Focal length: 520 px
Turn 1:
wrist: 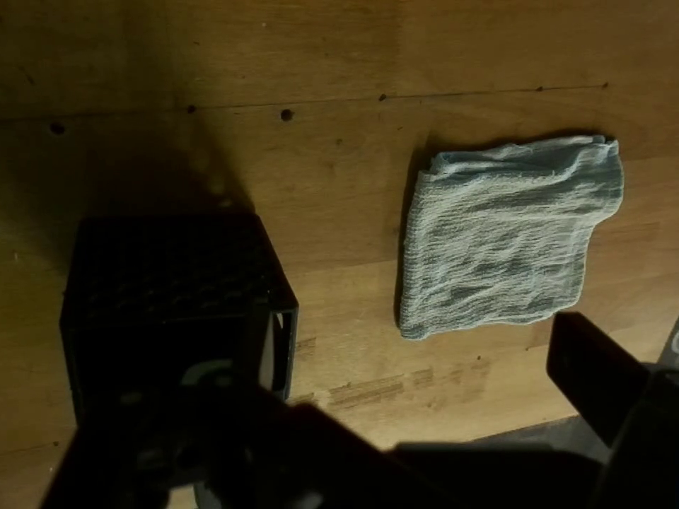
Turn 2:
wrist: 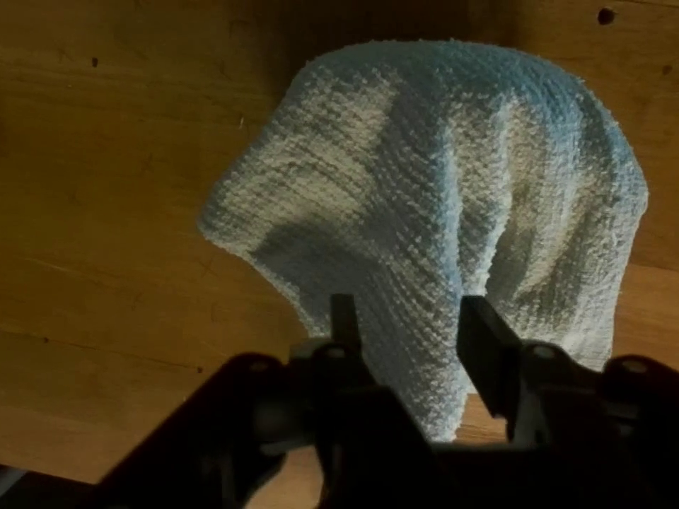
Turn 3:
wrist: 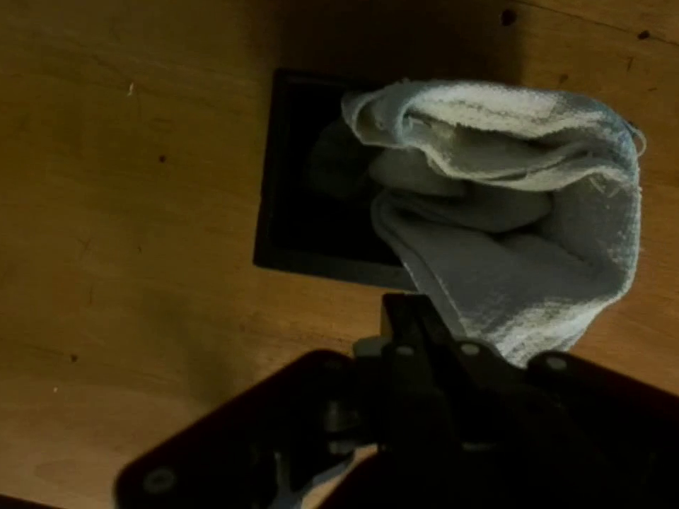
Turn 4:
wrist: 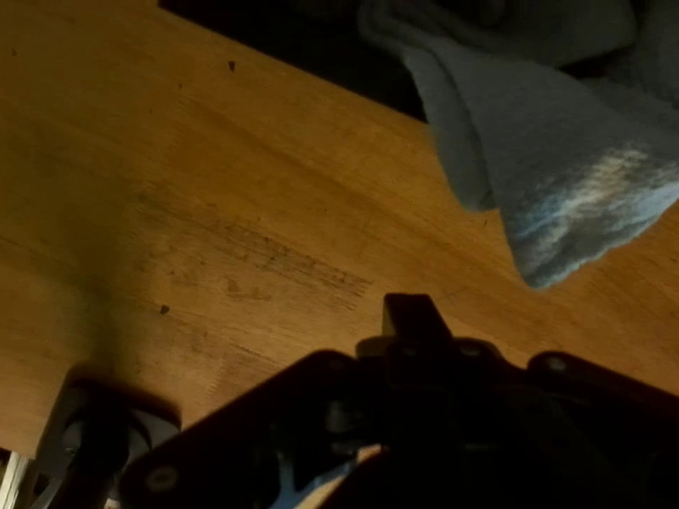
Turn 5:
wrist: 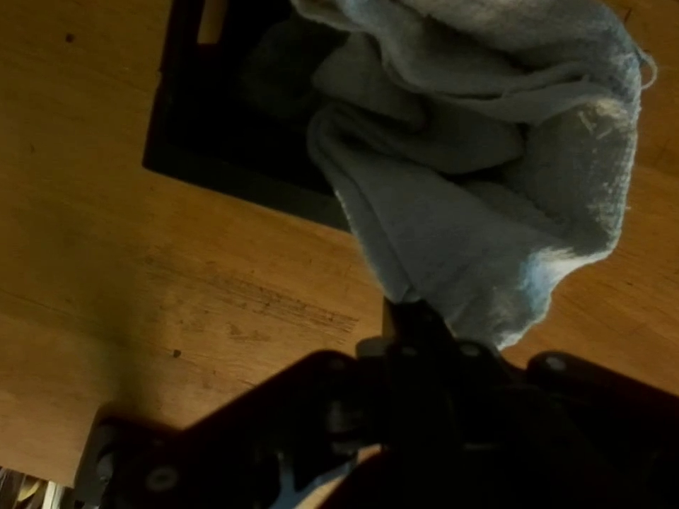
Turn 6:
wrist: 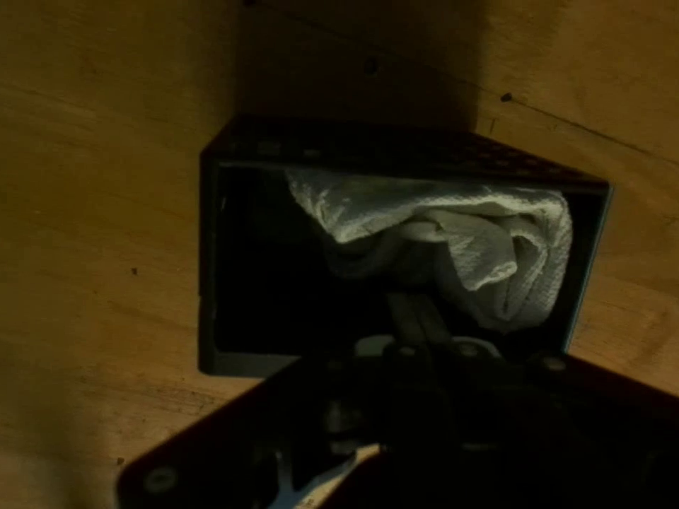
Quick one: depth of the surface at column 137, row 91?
27.0 cm
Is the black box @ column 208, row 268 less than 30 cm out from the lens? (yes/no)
yes
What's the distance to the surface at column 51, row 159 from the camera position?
27.8 cm
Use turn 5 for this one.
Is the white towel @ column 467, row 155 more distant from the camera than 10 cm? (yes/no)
yes
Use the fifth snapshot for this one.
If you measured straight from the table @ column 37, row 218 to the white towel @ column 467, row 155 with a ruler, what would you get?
25.7 cm
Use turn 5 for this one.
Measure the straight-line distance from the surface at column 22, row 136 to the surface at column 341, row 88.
20.8 cm
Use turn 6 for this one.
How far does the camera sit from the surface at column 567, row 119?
30.1 cm
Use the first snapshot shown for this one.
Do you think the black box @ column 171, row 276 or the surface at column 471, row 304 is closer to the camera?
the black box @ column 171, row 276
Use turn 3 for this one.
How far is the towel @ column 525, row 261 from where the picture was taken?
20.7 cm
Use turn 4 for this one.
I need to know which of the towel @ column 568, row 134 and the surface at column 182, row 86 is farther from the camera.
the surface at column 182, row 86
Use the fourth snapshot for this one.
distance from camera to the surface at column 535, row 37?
15.5 cm
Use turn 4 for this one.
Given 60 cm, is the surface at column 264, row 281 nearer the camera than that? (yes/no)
yes
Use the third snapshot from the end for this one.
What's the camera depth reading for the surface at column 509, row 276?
30.5 cm
